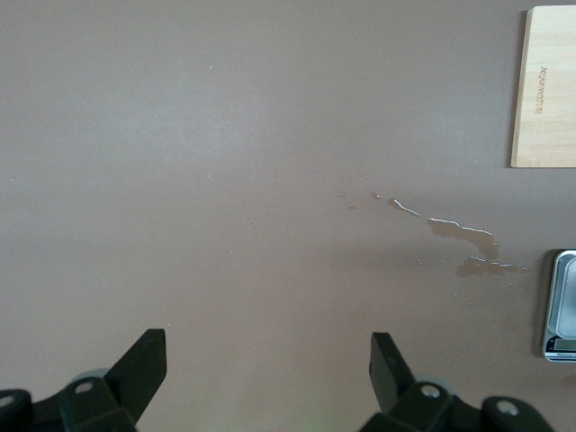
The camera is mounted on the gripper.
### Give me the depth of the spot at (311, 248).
613mm

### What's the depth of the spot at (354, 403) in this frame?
661mm

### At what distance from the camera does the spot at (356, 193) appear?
594mm

